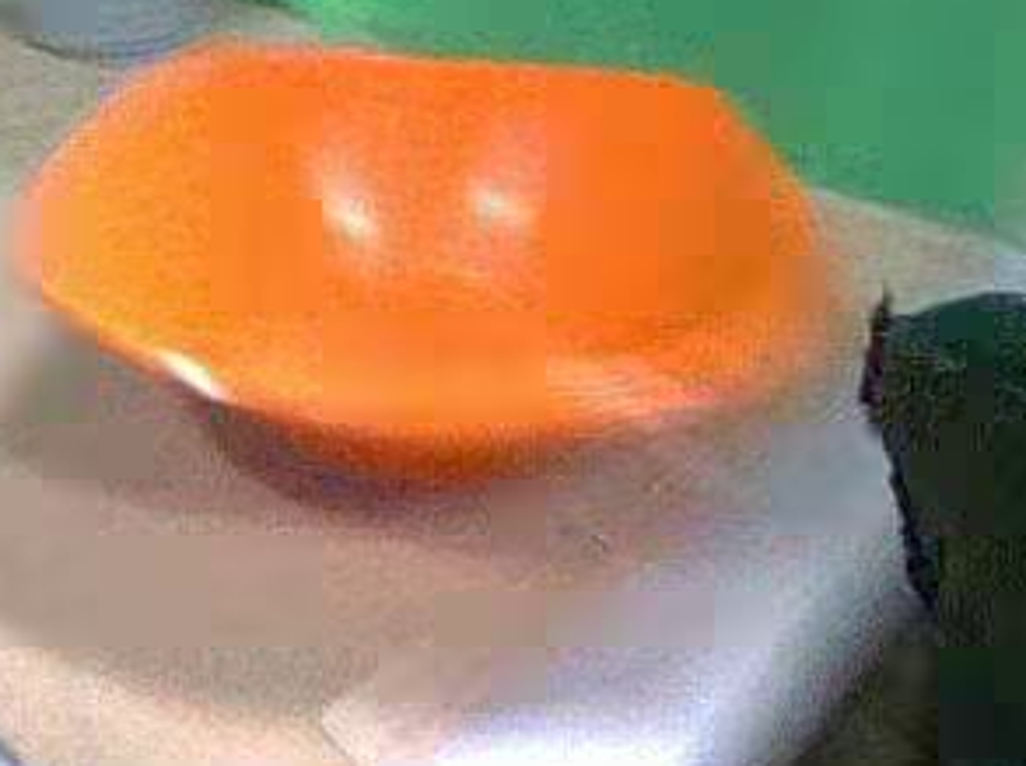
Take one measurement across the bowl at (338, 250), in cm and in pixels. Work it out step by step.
Physical size ≈ 18.6 cm
Opposite edges: (19, 222), (825, 293)
Size in the image = √((825 - 19)² + (293 - 222)²) = 809 px
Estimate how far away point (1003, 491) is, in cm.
8.4
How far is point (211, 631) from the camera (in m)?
0.29
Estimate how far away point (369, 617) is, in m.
0.30
